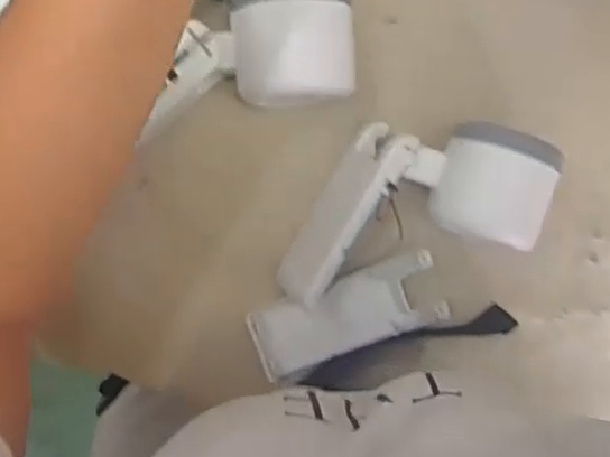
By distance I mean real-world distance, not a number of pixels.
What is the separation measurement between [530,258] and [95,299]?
243mm

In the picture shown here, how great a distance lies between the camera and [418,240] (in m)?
0.460

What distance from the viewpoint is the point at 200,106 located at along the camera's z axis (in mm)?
443

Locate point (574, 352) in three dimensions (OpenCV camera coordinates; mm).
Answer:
(153, 70, 472)

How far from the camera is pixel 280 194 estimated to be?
0.453 meters

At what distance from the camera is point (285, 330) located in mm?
448

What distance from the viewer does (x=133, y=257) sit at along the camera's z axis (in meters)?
0.449

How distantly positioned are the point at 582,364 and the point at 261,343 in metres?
0.182

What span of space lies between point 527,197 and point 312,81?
122mm

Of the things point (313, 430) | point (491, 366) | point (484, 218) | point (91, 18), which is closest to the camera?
point (91, 18)

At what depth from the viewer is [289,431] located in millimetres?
324

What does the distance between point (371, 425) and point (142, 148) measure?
19.7 centimetres

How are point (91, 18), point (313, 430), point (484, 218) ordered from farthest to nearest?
point (484, 218)
point (313, 430)
point (91, 18)

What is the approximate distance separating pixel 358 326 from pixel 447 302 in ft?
0.169

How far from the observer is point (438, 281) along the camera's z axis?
0.460 meters

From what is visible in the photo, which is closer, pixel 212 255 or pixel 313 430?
pixel 313 430

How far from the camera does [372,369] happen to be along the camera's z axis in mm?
468

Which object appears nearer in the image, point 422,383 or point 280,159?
point 422,383

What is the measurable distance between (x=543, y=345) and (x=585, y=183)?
0.095m

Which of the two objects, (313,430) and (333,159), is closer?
(313,430)

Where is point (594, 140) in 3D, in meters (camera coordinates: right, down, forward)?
(0.163, -0.050, 0.473)

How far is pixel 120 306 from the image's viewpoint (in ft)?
1.469

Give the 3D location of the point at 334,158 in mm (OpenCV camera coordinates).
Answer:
(16, -37, 450)
